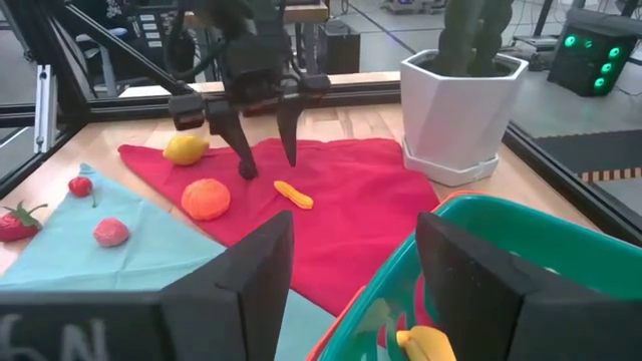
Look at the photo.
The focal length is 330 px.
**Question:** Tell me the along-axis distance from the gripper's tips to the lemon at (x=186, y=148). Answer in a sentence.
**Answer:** The approach depth from the fingertips to the lemon at (x=186, y=148) is about 0.344 m.

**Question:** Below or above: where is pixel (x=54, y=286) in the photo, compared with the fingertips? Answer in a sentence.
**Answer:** In the photo, pixel (x=54, y=286) is below the fingertips.

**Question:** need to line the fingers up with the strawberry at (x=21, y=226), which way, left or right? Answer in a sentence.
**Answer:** In the photo, the strawberry at (x=21, y=226) is found to the left of the gripper.

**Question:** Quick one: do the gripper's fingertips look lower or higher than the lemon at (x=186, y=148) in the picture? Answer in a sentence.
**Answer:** In the picture, the gripper's fingertips appear lower than the lemon at (x=186, y=148).

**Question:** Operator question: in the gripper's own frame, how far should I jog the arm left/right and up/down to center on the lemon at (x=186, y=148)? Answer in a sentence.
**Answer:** The in-plane displacement from the gripper axis to the lemon at (x=186, y=148) amounts to 0.198 m to the left and 0.066 m down.

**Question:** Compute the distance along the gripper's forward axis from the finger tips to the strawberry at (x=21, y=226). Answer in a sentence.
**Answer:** The axial distance from the jaws to the strawberry at (x=21, y=226) is 0.214 m.

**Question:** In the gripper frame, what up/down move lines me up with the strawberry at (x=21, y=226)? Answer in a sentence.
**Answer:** The gripper's vertical error to the strawberry at (x=21, y=226), expressed in its own frame, is 0.117 m down.

